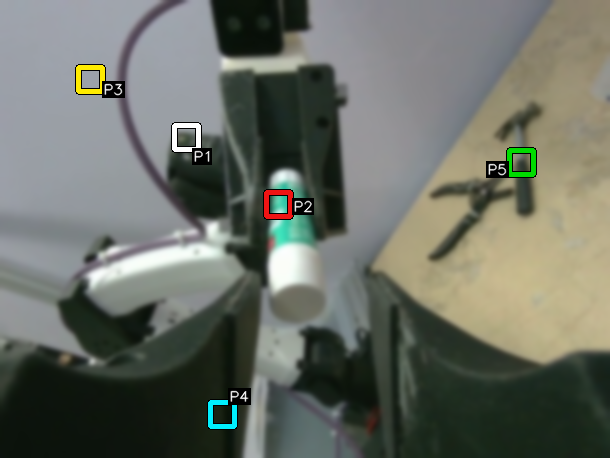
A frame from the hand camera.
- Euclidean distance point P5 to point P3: 637 millimetres
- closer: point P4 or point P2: point P4
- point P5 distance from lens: 525 millimetres
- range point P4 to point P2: 102 millimetres
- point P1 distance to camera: 339 millimetres
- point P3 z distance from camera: 646 millimetres
